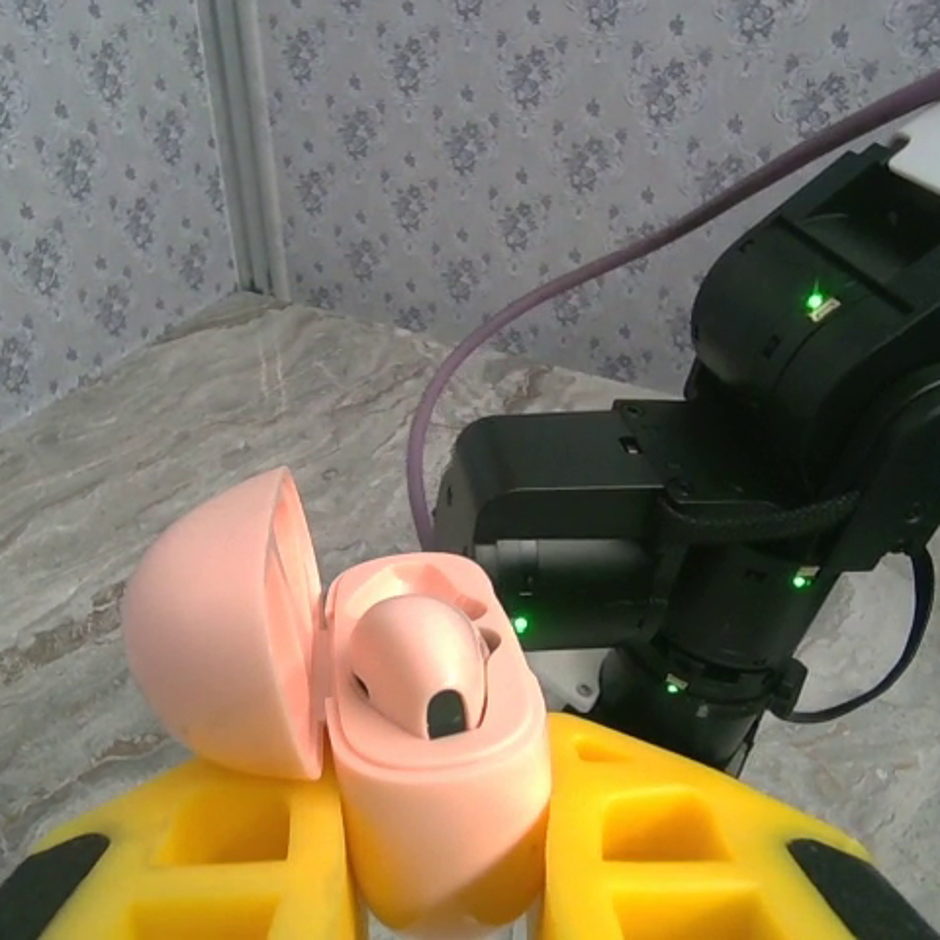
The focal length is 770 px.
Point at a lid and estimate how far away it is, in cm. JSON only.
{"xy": [222, 598], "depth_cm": 6.3}
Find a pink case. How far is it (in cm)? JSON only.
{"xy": [239, 660], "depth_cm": 6.1}
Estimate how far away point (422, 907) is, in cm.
6.7
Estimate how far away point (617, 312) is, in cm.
73.0
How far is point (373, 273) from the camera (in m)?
0.832
